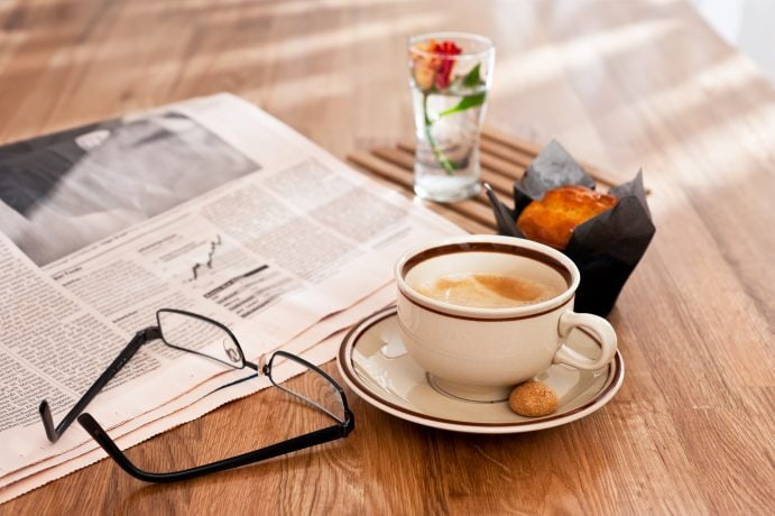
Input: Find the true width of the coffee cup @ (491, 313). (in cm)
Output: approx. 8.4 cm
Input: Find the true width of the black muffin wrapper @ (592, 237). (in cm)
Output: approx. 8.4 cm
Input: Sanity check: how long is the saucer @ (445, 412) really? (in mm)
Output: approx. 139 mm
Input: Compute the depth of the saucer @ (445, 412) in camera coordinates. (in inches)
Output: approx. 30.0 in
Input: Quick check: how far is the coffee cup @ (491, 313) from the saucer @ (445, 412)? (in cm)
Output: approx. 6.0 cm
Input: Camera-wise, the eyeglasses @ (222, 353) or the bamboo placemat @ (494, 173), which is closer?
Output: the eyeglasses
